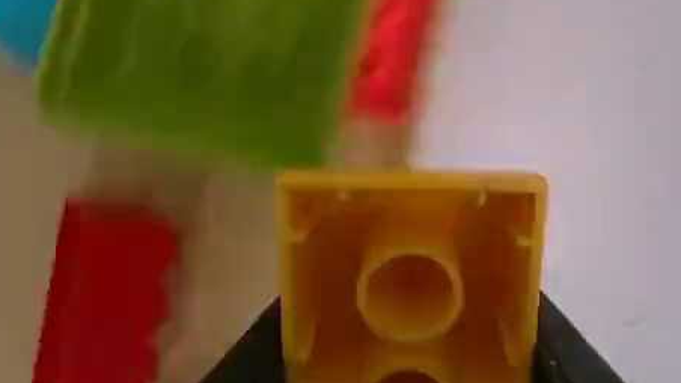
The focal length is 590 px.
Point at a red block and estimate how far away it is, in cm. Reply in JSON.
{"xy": [107, 305], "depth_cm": 13.9}
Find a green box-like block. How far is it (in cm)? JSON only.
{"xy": [210, 11], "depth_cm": 13.2}
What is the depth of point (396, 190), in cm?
7.9
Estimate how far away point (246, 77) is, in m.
0.130
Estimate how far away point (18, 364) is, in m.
0.162
